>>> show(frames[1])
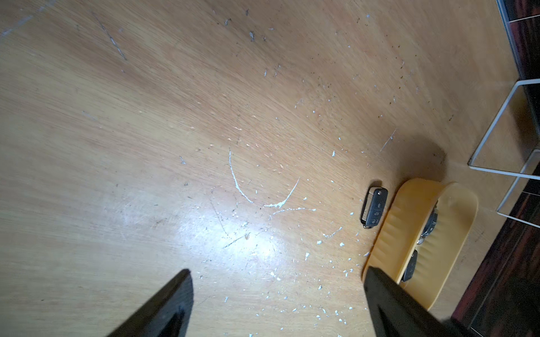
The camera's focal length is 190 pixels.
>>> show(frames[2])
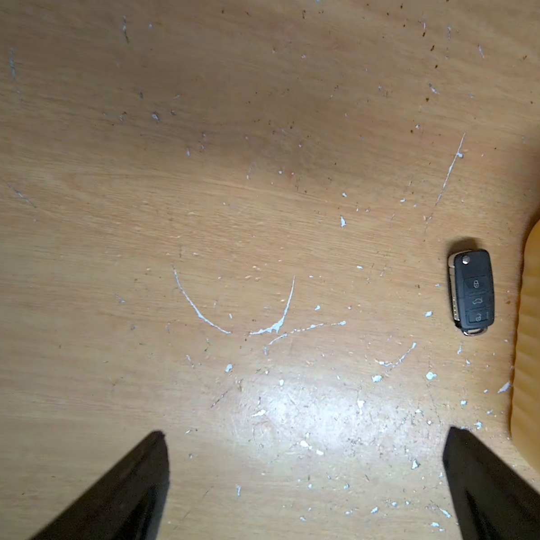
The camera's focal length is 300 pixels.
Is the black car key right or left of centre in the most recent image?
right
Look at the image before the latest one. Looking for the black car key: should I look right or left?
right
